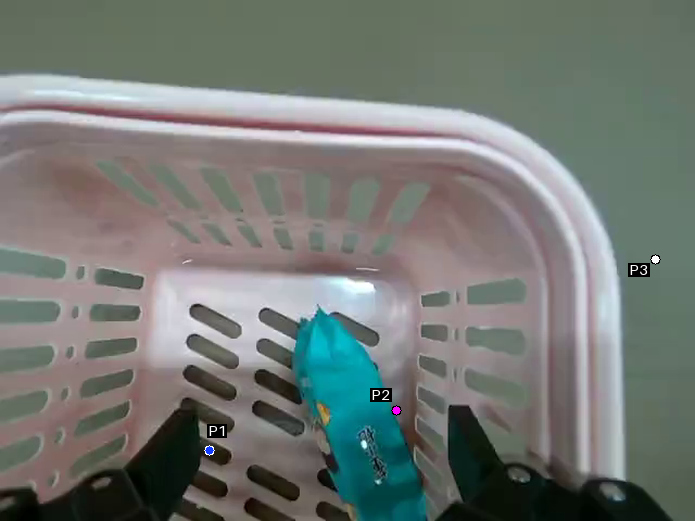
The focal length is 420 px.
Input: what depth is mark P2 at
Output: 24.7 centimeters.
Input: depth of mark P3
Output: 26.1 centimeters.
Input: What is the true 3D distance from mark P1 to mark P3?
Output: 29.7 centimeters.
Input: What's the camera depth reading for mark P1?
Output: 24.5 centimeters.
